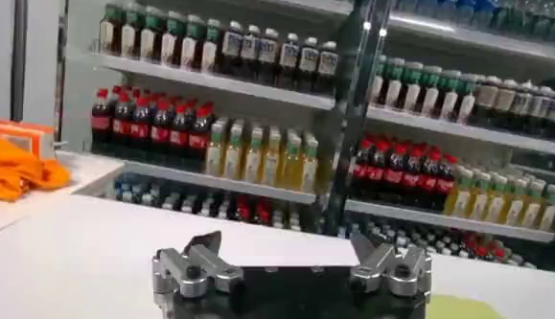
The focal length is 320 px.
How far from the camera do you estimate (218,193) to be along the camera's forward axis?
140.9 centimetres

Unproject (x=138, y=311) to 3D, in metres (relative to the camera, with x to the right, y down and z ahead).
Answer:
(-0.167, 0.183, 0.373)

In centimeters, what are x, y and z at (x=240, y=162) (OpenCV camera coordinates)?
(-14.4, 1.1, 120.7)

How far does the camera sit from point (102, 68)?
1.42 m

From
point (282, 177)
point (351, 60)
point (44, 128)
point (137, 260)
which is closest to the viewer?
point (137, 260)

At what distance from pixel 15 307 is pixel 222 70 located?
96.9 centimetres

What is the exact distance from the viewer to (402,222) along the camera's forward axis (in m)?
1.49

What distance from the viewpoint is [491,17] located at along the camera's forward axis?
4.006 ft

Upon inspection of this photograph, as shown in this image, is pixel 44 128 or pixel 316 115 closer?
pixel 44 128

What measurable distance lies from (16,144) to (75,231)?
37.7 cm

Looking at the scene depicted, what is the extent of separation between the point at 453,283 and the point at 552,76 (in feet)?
4.63

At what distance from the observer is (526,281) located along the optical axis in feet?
2.23

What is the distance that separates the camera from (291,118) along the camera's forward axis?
1.46m

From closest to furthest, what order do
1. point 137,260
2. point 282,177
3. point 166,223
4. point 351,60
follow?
point 137,260, point 166,223, point 351,60, point 282,177

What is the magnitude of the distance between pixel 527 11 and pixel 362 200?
0.95m

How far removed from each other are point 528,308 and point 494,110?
2.992ft

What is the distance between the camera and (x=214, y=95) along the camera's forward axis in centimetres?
142.5

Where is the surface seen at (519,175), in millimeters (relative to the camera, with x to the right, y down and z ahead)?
(1022, 69, 1354)

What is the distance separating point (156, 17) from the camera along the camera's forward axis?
3.689 feet

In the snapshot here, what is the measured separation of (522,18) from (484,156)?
641mm

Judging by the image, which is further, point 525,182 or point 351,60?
point 525,182

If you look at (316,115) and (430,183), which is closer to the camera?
(430,183)

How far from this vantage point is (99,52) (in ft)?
3.66
